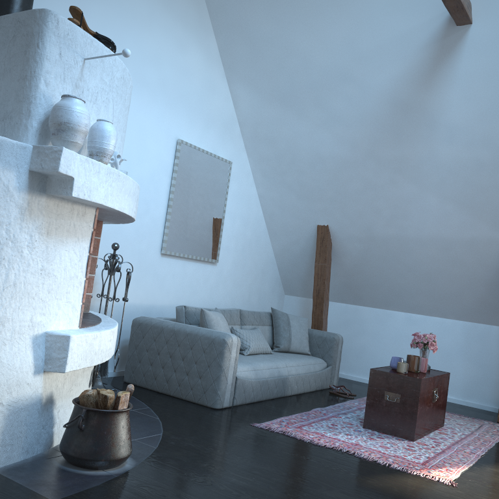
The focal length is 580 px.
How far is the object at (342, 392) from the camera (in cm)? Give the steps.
Edges: (329, 389), (356, 394)
Real size: about 29.0 cm
Apparent size = sqrt((356 - 329)^2 + (394 - 389)^2) = 27 px
Depth = focal length * real size / apparent size = 580 * 29.0 / 27 = 623.0 cm
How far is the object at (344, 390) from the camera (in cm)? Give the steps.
Edges: (330, 392), (356, 395)
Real size: about 29.2 cm
Apparent size = sqrt((356 - 330)^2 + (395 - 392)^2) = 26 px
Depth = focal length * real size / apparent size = 580 * 29.2 / 26 = 651.4 cm
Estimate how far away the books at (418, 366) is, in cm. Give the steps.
Edges: (405, 365), (428, 365)
Real size: about 20.9 cm
Apparent size = 428 - 405 = 23 px
Depth = focal length * real size / apparent size = 580 * 20.9 / 23 = 527.0 cm
